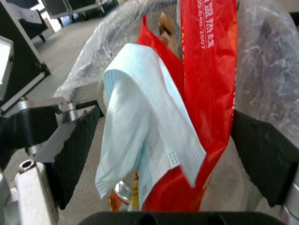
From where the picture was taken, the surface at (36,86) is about 4.5 ft away.
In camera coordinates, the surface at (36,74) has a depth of 4.4 ft.
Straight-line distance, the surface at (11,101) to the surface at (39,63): 1.1 ft.
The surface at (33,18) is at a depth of 4.3 ft.
